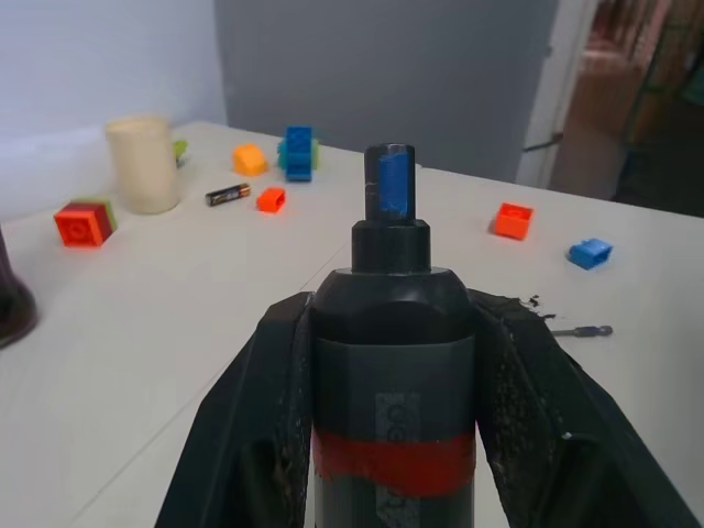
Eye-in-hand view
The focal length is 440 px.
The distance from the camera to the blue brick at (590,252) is 367 millimeters.
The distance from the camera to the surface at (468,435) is 85 millimeters.
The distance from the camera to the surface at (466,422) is 85 millimeters.
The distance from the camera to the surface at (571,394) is 63 millimeters.
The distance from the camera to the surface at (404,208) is 82 millimeters.
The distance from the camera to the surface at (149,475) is 208 millimeters.
